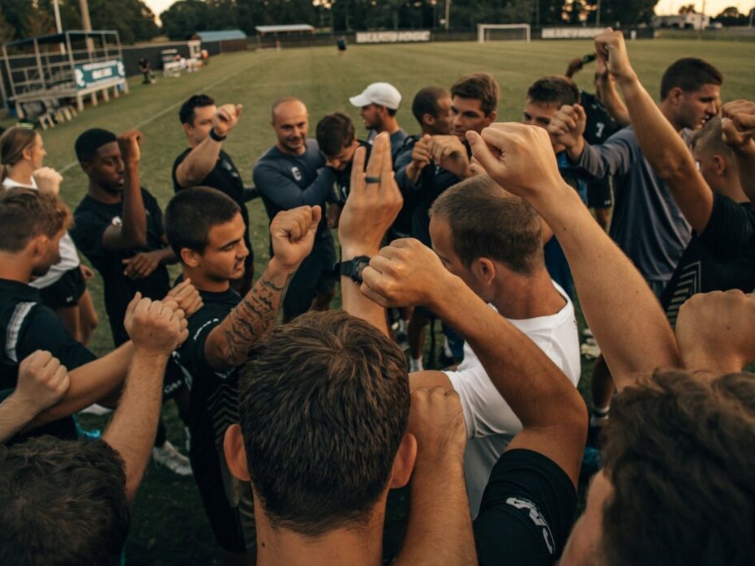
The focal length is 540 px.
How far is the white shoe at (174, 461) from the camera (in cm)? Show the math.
Opposite edges: (155, 446), (190, 475)
Real size across the line of sight ≈ 33.3 cm
Apparent size = sqrt((190 - 155)^2 + (475 - 446)^2) = 45 px
Distance from the camera = focal length * real size / apparent size = 540 * 33.3 / 45 = 399.6 cm
